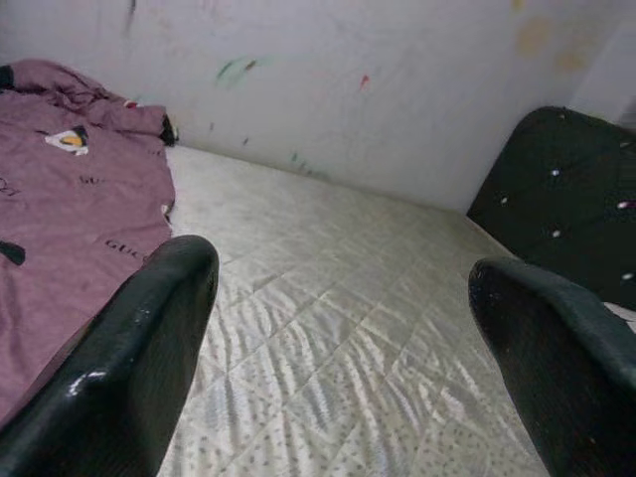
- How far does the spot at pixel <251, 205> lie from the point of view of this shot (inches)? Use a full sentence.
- The spot at pixel <251, 205> sits 41.4 inches from the camera.
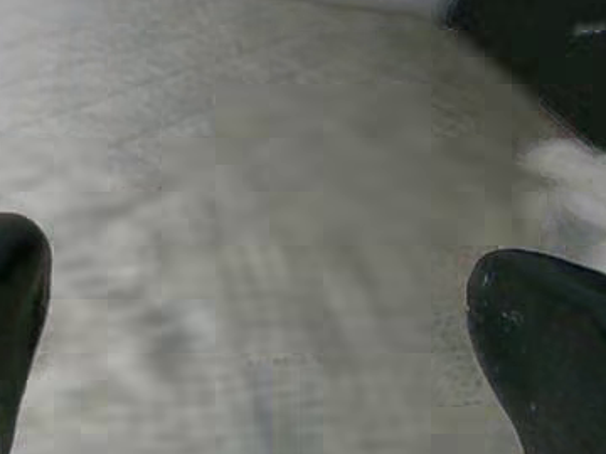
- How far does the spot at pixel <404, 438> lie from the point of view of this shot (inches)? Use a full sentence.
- The spot at pixel <404, 438> sits 21.8 inches from the camera.
